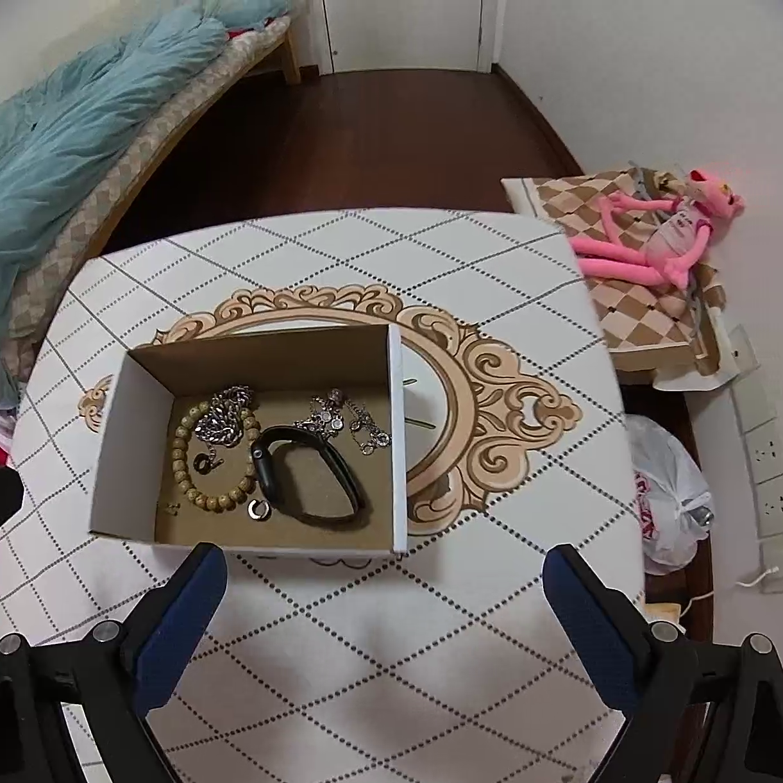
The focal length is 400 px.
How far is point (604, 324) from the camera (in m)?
0.56
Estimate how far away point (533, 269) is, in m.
0.31
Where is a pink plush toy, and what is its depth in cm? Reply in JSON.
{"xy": [634, 267], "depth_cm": 56.4}
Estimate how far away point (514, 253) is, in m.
0.32
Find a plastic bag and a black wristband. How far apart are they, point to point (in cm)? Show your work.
Plastic bag: at (673, 493), depth ~ 49.9 cm
Black wristband: at (335, 461), depth ~ 23.8 cm
Offset across the image ~ 49.3 cm
Depth offset = 49.9 - 23.8 = 26.1 cm
Straight-line distance = sqrt(offset across the image**2 + depth offset**2) = sqrt(49.3**2 + 26.1**2) = 55.8 cm
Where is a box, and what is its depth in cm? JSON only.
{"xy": [288, 369], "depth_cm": 24.7}
